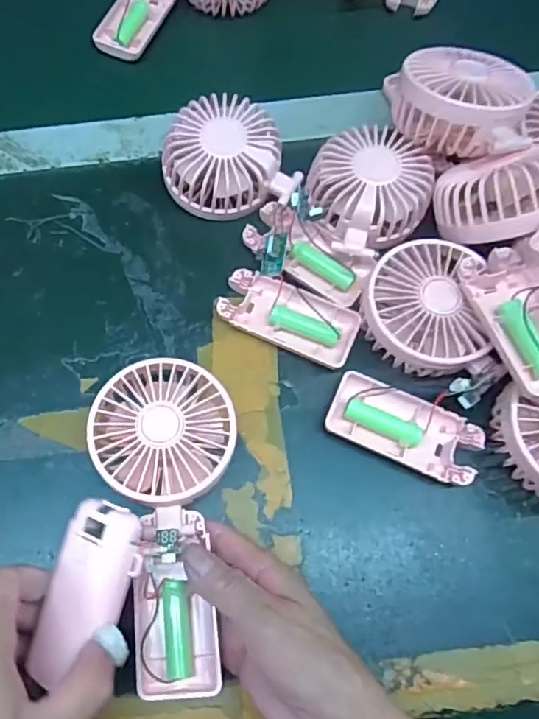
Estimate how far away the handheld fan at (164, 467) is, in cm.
32.7
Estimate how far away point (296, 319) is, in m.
0.39
